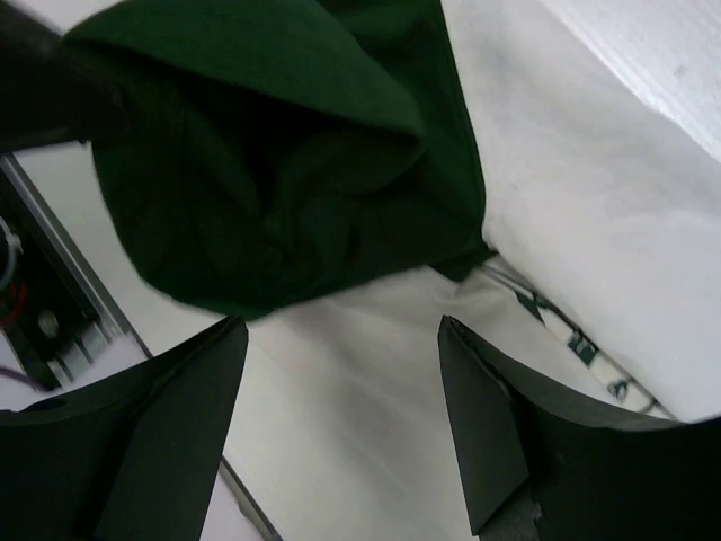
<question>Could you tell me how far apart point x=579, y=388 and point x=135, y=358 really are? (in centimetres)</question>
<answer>The distance is about 29.9 centimetres.</answer>
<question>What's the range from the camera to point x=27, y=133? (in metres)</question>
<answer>The depth is 0.109 metres.</answer>
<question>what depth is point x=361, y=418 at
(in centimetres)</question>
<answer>It's about 26.8 centimetres away.</answer>
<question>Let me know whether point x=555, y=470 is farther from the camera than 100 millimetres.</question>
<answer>No</answer>
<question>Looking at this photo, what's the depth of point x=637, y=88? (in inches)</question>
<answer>Approximately 7.9 inches.</answer>
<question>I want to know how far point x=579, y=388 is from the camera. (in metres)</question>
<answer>Roughly 0.220 metres from the viewpoint.</answer>
